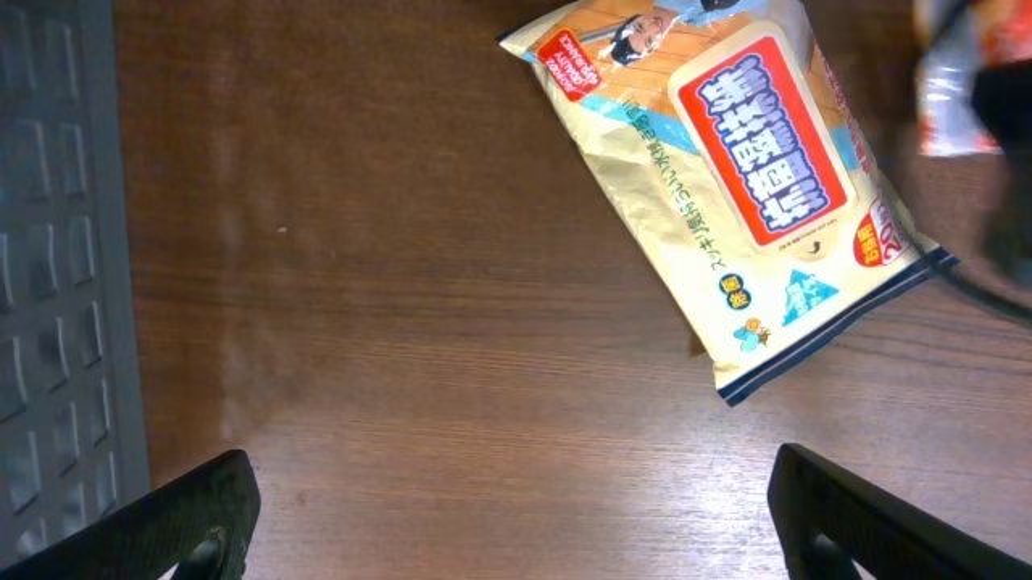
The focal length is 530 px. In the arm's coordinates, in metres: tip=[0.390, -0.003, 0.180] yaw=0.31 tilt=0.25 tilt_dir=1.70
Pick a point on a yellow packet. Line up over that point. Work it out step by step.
Yellow packet: at (689, 82)
Spot straight below the gripper: (499, 280)
Gap right in the picture ~ 0.082 m
Gap up in the picture ~ 0.096 m
Picture right, in the arm's axes = (cos(yaw), sin(yaw)) = (cos(0.31), sin(0.31)) = (0.952, 0.305)
Picture up, in the arm's axes = (-sin(yaw), cos(yaw)) = (-0.305, 0.952)
Move = gap right * picture right + gap up * picture up = 0.082 * (0.952, 0.305) + 0.096 * (-0.305, 0.952) = (0.049, 0.116) m
Goal = tip + move = (0.390, -0.003) + (0.049, 0.116) = (0.439, 0.113) m
Length of the move = sqrt(0.049**2 + 0.116**2) = 0.126 m
Already lined up (within 0.02 m)? 0.126 >= 0.02, so no
